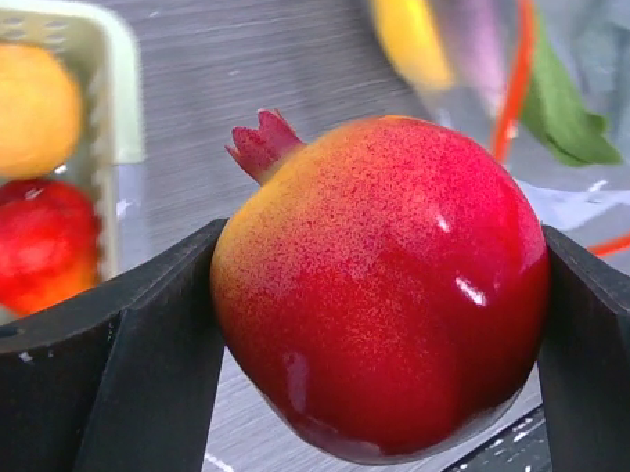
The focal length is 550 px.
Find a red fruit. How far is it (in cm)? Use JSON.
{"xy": [380, 273], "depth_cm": 9.5}
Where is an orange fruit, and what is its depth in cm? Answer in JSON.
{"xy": [11, 100], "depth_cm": 22.0}
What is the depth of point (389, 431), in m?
0.096
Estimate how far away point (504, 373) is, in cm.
10.1
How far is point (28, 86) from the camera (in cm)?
22.4
